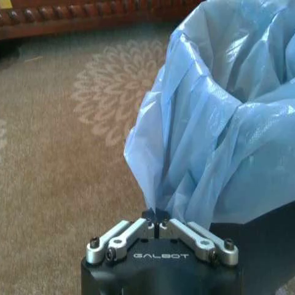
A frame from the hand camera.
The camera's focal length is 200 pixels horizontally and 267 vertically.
The scene depth at point <81, 93> is 587 millimeters.
Between point <190, 89> and point <62, 254>, the more distant from the lens is point <62, 254>.
Of point <221, 33> and point <9, 118>, the shallower in depth is point <221, 33>.
Of the two, point <22, 66> and point <2, 265>, the one nearest the camera is point <2, 265>.
A string stretched from point <22, 66> to point <62, 254> would measure 533 millimeters.
Point <81, 93> and point <221, 33> sit about 446 millimeters from each other.
